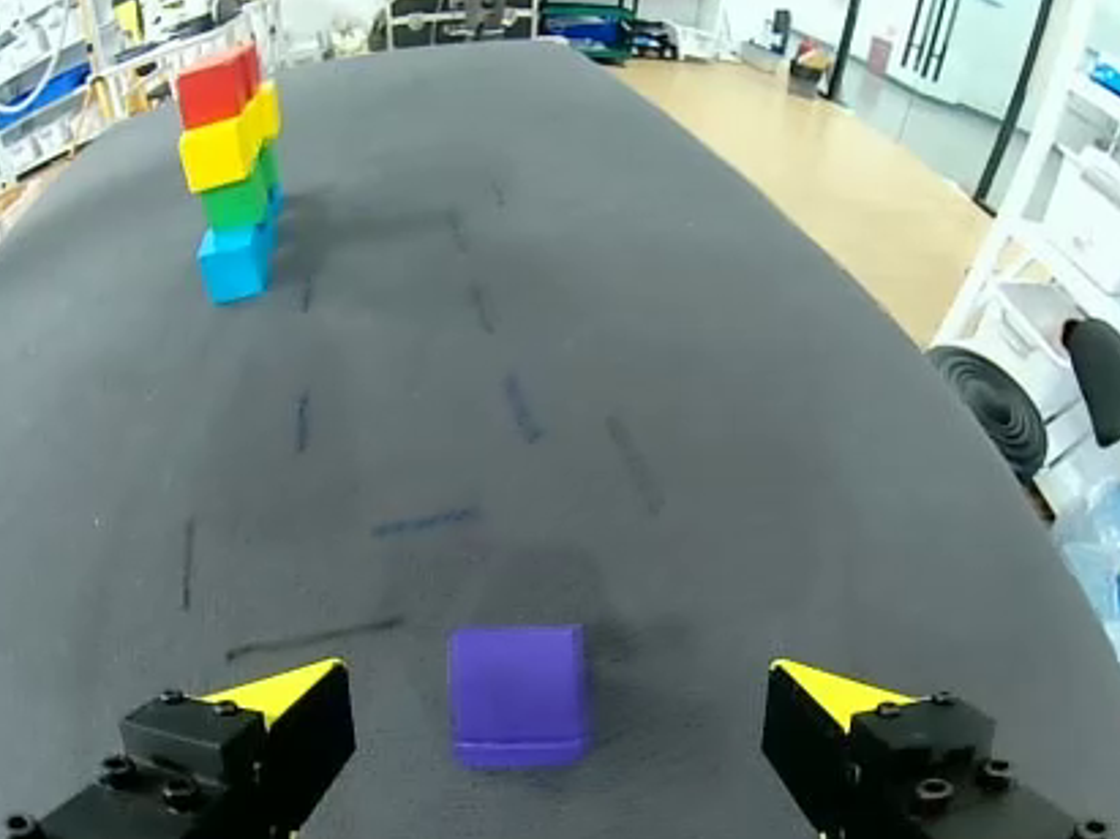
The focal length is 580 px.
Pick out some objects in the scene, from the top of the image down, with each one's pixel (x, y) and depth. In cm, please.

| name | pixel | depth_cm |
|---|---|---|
| red block | [211, 91] | 18.1 |
| yellow block | [262, 104] | 22.2 |
| yellow block | [219, 153] | 19.8 |
| green block | [238, 205] | 22.4 |
| blue block | [235, 262] | 23.3 |
| purple cube | [519, 695] | 12.1 |
| yellow block | [273, 695] | 8.1 |
| yellow block | [840, 698] | 8.1 |

